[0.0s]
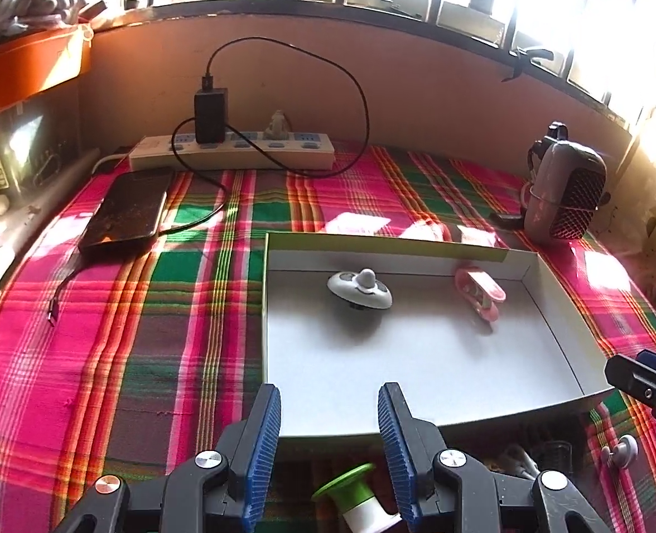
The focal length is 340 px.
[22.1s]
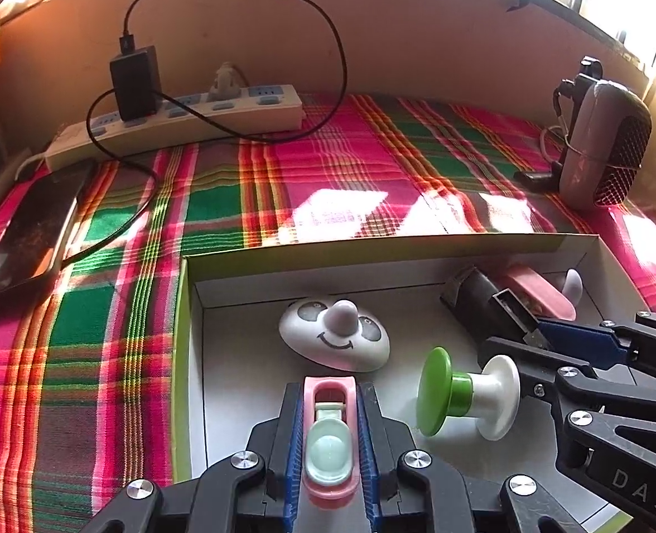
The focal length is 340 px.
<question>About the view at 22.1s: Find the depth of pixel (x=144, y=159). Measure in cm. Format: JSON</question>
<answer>{"value_cm": 25.9}</answer>
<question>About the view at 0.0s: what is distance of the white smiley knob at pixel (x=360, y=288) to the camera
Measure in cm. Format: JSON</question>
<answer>{"value_cm": 22.1}</answer>
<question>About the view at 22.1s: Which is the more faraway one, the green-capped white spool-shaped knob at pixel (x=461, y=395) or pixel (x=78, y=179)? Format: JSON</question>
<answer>{"value": "pixel (x=78, y=179)"}</answer>
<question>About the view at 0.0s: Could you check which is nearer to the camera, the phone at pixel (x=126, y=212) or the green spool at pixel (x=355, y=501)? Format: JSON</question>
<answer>{"value": "green spool"}</answer>
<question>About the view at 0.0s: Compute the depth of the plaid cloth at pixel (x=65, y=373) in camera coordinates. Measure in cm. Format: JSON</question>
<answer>{"value_cm": 16.2}</answer>
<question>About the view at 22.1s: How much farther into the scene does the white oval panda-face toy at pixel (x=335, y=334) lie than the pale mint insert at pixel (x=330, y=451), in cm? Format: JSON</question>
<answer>{"value_cm": 3.2}</answer>
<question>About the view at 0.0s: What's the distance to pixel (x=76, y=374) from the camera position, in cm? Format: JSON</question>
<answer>{"value_cm": 16.3}</answer>
